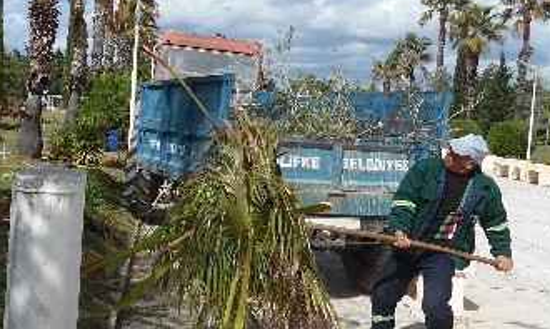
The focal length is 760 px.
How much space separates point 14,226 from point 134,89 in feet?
26.9

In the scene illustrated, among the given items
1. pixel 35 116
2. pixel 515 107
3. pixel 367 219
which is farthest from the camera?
pixel 515 107

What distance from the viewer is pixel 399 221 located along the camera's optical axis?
5.70 m

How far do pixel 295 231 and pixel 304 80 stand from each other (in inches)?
139

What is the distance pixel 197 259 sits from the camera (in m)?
4.67

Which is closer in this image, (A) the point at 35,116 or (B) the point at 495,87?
(A) the point at 35,116

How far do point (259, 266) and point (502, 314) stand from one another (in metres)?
4.10

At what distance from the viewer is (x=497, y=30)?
4613 centimetres

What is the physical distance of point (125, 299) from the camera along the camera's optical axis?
4.55 m

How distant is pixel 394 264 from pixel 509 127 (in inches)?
1382

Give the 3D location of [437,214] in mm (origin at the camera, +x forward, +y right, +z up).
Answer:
(5771, 1158, -352)

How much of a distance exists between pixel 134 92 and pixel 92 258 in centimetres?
718

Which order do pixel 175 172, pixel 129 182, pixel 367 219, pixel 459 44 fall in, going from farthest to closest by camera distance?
pixel 459 44 > pixel 129 182 > pixel 175 172 > pixel 367 219

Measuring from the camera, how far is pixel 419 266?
5.82 m

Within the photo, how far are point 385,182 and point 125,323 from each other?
295 centimetres

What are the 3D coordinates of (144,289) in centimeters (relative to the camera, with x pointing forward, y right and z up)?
(455, -78, -75)

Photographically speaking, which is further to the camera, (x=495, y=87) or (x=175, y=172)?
(x=495, y=87)

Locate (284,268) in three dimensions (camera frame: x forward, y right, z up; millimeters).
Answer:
(4665, 46, -615)

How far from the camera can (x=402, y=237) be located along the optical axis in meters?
5.43

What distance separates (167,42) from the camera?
46.8ft

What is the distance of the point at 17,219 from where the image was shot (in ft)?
13.0

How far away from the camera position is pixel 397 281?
587 cm

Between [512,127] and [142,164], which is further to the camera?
[512,127]
